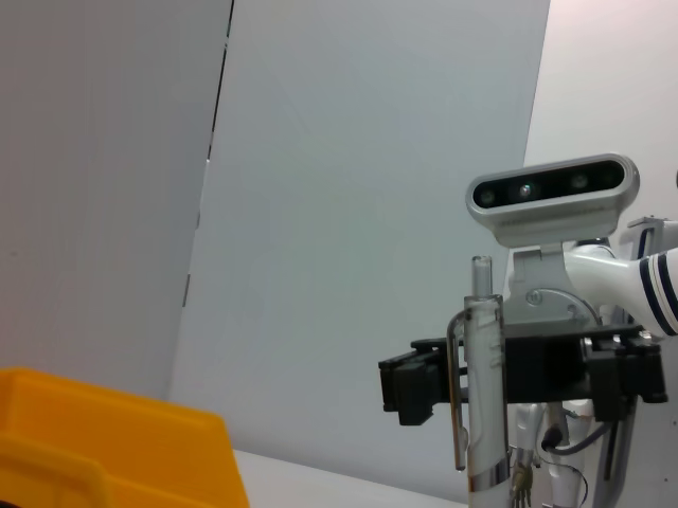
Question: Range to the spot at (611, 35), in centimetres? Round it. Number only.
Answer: 228

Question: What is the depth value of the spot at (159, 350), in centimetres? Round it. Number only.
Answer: 81

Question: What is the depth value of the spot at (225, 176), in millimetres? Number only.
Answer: 842

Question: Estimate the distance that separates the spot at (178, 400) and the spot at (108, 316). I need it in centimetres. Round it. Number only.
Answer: 21

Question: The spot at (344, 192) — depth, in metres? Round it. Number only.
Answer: 0.81

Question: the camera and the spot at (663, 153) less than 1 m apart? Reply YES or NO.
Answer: NO.

